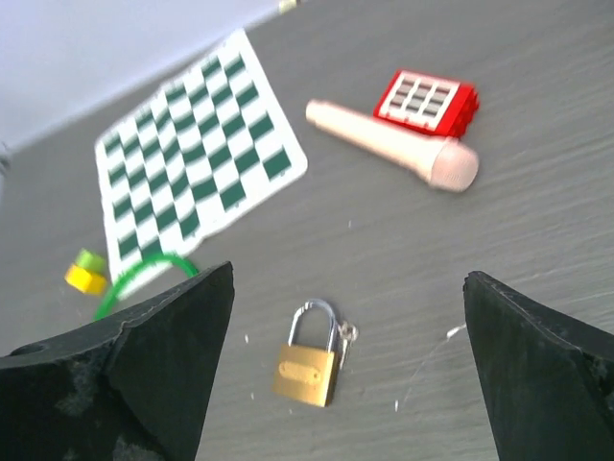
Quick one: fingertip distance to the spot near column 346, row 332? Roughly is fine. 286 mm
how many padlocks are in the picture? there is one padlock.
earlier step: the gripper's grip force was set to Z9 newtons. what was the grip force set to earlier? Z9 newtons
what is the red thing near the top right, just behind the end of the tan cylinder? a red box-like object with a grid of white squares
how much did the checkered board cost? i can't tell its price from a photo.
